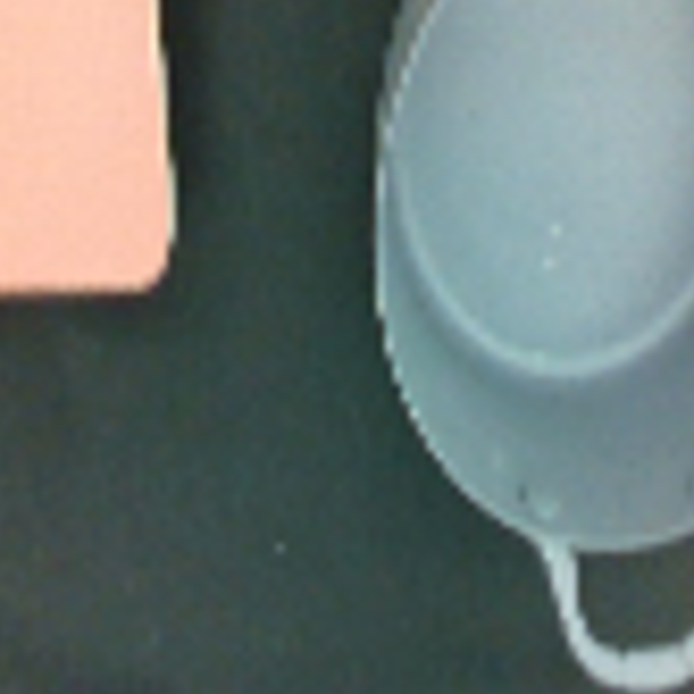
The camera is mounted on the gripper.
<question>Of the spot at (12, 597) and the spot at (438, 104), which one is farther from the camera?</question>
<answer>The spot at (12, 597)</answer>
<question>distance camera the pot located at (631, 188)</question>
<answer>29.3 centimetres</answer>
<question>How far apart, point to point, are the pot located at (631, 188) and the spot at (355, 480)?</question>
<answer>10.6 centimetres</answer>
